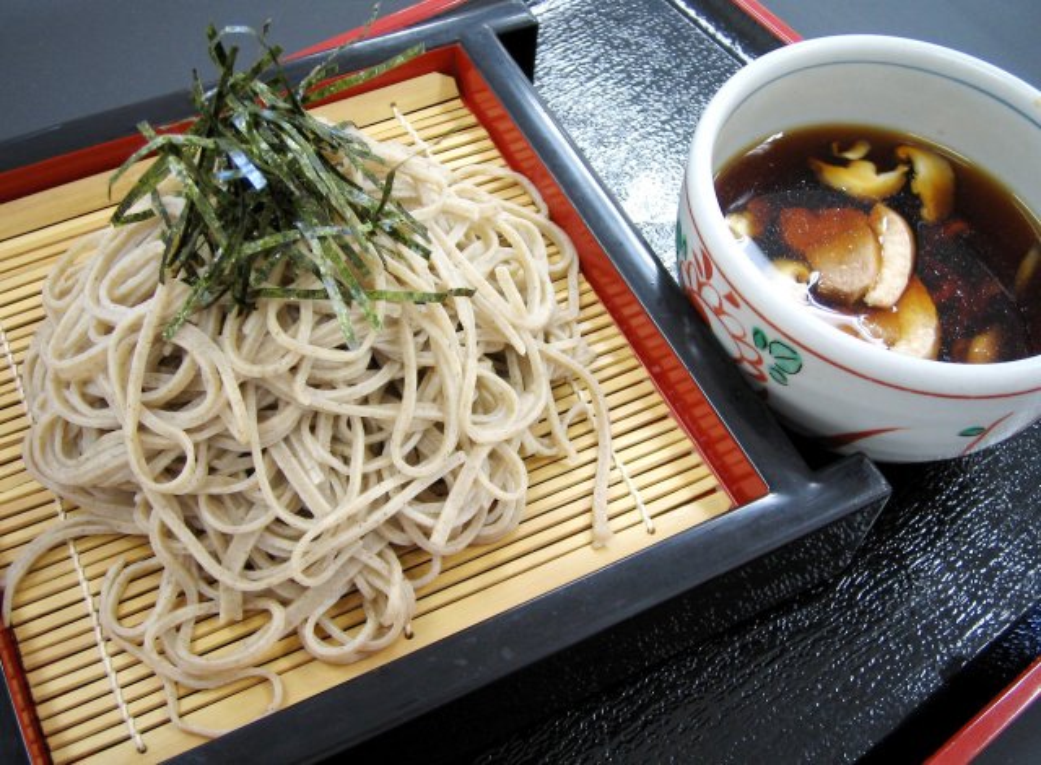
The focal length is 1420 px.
For a two-finger grasp, how wide is the dried seaweed garnish at (x=274, y=194)? (Unit: meters)
Answer:
0.079 m
What's the depth of the sliced mushroom at (x=890, y=256) in this frame? (Unit: meters)
Answer:
0.351 m
